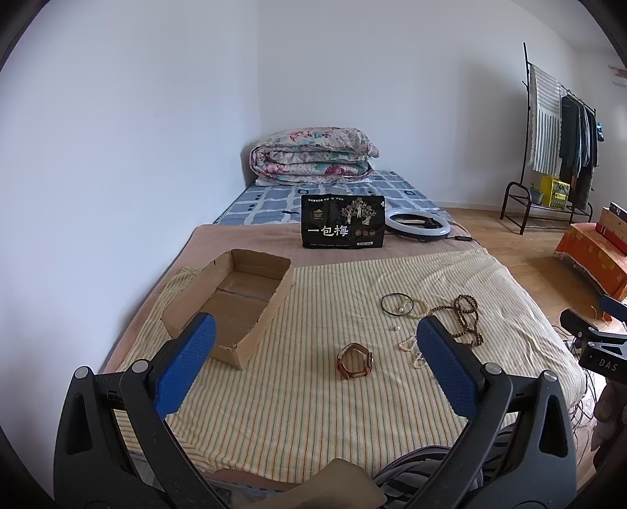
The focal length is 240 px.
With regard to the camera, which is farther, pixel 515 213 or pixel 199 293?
pixel 515 213

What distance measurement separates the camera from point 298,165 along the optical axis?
1334 mm

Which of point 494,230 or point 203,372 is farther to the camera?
point 494,230

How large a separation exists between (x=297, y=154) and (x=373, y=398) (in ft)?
4.167

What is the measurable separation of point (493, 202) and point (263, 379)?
250.2cm

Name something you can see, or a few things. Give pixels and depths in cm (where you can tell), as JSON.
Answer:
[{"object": "dark bangle", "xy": [397, 304]}, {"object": "ring light", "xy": [421, 224]}, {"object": "black snack bag", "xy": [343, 227], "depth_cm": 66.8}, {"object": "open empty cardboard box", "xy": [231, 304], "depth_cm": 47.4}, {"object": "folded quilt", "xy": [314, 161], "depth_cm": 133.2}, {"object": "brown-strap watch", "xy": [355, 361], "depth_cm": 35.9}]

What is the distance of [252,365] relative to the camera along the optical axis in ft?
1.163

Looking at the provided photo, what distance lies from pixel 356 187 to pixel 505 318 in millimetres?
1069

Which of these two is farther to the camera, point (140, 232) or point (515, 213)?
point (515, 213)

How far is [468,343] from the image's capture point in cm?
35.2

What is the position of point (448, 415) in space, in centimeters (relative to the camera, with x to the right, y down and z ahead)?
(19.5, 24.5, 24.6)

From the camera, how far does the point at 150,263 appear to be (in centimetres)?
53.3

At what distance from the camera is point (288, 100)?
1.546 meters

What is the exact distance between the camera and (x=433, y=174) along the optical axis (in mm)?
1799

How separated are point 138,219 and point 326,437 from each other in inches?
23.70

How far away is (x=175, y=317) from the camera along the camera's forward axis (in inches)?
15.28

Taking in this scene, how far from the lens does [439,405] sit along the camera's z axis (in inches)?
10.41

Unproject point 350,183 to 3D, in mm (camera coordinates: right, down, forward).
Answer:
(214, -374, 1373)
